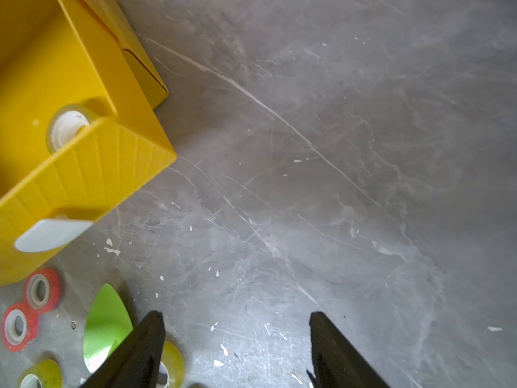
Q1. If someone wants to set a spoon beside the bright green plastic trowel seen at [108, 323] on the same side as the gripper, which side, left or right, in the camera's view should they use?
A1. right

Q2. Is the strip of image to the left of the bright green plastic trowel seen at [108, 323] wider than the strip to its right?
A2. no

